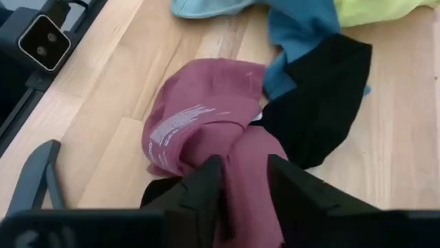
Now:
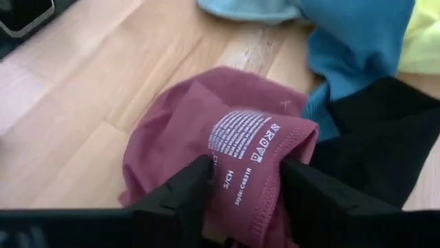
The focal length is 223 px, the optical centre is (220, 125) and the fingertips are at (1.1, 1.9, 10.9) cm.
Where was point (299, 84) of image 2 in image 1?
[265, 56]
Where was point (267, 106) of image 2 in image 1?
[236, 79]
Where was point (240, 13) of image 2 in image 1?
[207, 11]
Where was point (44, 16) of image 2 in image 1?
[66, 52]
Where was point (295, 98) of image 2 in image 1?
[256, 69]
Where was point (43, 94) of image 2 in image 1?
[79, 107]
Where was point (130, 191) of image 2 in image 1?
[153, 164]
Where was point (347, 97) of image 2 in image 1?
[300, 58]
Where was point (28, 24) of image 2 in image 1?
[58, 61]
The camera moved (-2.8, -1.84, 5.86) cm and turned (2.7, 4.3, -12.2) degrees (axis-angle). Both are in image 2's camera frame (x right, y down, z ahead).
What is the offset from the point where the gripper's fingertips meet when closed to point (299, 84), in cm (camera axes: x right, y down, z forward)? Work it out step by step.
Match in image 1: (265, 56)
Lens distortion: small
Corrected for the turn = (265, 56) rotated by (-2.7, -4.3, 12.2) degrees = (260, 77)
Parallax in x = 260 − 299 = -39 px
Pixels from centre = 260 − 220 = 40 px
Depth = (focal length × move right − pixels from centre × move ahead) / parallax = (223 × (-2.8) − 40 × 5.86) / (-39) = (-624.4 − 234.4) / (-39) = -858.8 / (-39) = 22.0 cm
Right of the camera = (x − centre x) × depth / focal length = (299 − 220) × 22.0 / 223 = 7.8 cm
Down from the camera = (y − centre y) × depth / focal length = (84 − 125) × 22.0 / 223 = -4.0 cm
Offset = (right, down, depth) − fingertips = (7.8, -4.0, 22.0) − (1.1, 1.9, 10.9) = (6.7, -5.9, 11.1) cm
Between the fingers? no
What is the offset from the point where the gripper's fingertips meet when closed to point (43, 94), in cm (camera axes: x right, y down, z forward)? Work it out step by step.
Match in image 1: (79, 107)
Lens distortion: small
Corrected for the turn = (79, 107) rotated by (-2.7, -4.3, 12.2) degrees = (62, 84)
Parallax in x = 62 − 43 = 19 px
Pixels from centre = 62 − 220 = -158 px
Depth = (focal length × move right − pixels from centre × move ahead) / parallax = (223 × (-2.8) − (-158) × 5.86) / 19 = (-624.4 − (-925.88)) / 19 = 301.48 / 19 = 15.9 cm
Right of the camera ≈ -12.8 cm
Down from the camera ≈ -2.2 cm
Offset = (right, down, depth) − fingertips = (-12.8, -2.2, 15.9) − (1.1, 1.9, 10.9) = (-13.9, -4.1, 5.0) cm
Between the fingers? no
